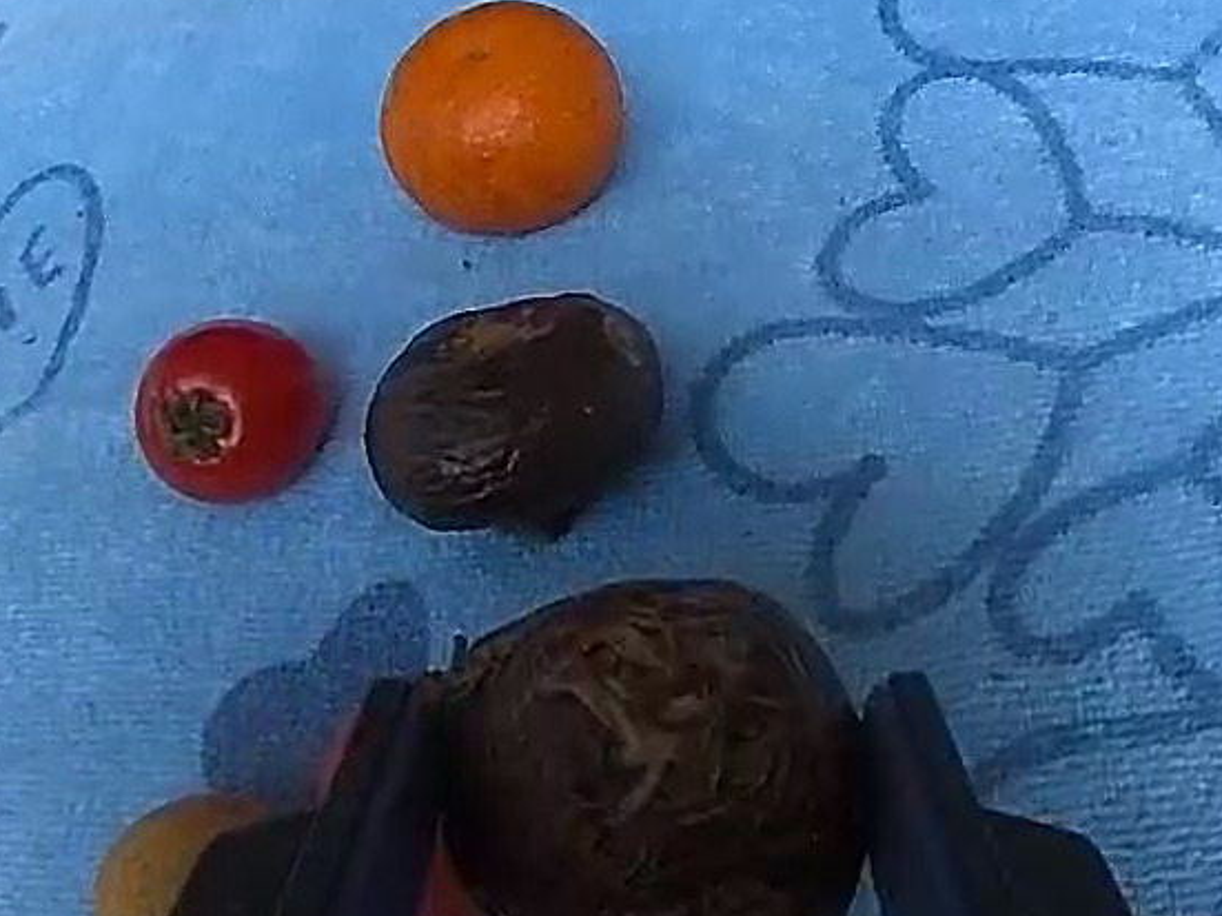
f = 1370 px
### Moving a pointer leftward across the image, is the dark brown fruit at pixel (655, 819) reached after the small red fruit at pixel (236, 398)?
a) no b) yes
a) no

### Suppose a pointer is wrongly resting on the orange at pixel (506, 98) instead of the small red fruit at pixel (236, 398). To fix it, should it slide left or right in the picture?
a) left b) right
a) left

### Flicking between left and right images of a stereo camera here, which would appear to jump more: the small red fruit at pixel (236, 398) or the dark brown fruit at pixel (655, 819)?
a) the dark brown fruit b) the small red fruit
a) the dark brown fruit

